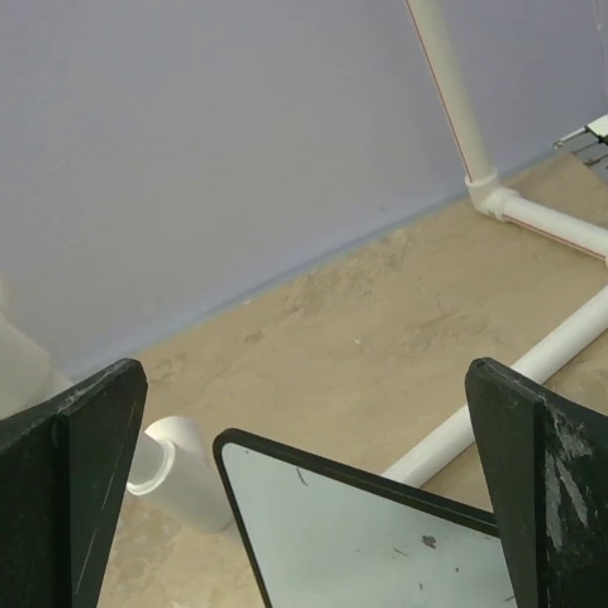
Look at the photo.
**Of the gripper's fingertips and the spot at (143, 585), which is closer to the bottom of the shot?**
The spot at (143, 585).

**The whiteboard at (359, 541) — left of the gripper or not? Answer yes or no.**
No.

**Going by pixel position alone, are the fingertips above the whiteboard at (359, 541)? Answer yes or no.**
Yes.

